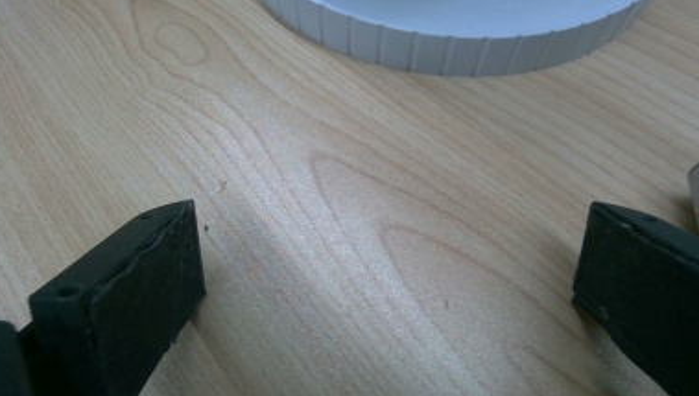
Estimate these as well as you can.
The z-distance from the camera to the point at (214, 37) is 14 centimeters.
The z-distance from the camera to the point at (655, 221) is 7 centimeters.
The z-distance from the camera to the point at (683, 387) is 6 centimeters.
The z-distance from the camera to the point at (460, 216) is 10 centimeters.
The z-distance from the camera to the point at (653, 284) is 7 centimeters.
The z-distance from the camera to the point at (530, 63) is 12 centimeters.
